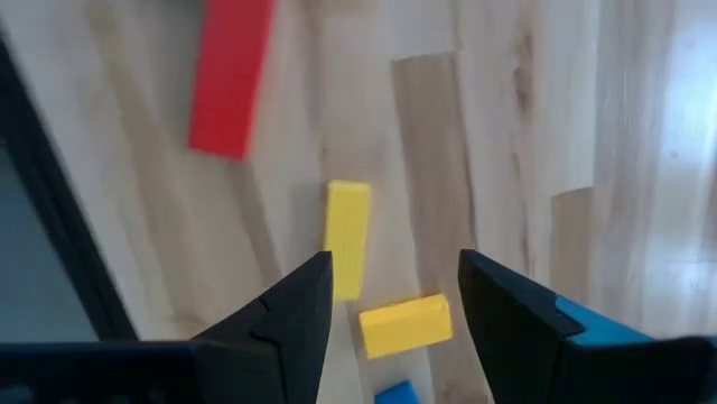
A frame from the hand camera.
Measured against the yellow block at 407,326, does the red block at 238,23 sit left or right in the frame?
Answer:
left
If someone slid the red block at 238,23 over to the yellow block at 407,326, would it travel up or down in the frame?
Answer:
down
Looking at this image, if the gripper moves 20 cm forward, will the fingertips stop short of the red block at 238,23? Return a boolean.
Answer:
False
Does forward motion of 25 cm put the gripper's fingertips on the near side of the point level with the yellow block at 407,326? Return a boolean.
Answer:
False
